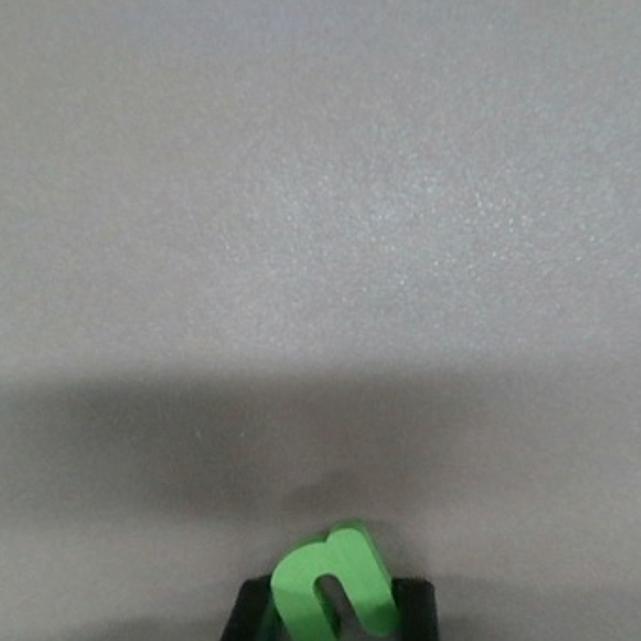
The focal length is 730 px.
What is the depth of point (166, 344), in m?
0.15
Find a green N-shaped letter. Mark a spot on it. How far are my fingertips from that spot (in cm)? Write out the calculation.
Where the fingertips would meet: pixel (338, 619), depth ≈ 16.4 cm
Green N-shaped letter: pixel (346, 557), depth ≈ 14.6 cm
Ahead = object depth − fingertip depth = 14.6 − 16.4 = -1.8 cm
Right of the fingertips ≈ 0.3 cm
Down from the fingertips ≈ -1.9 cm
Total distance = √(ahead² + right² + down²) = √((-1.8)² + 0.3² + (-1.9)²) = 2.6 cm
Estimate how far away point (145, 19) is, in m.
0.15
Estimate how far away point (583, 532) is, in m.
0.15
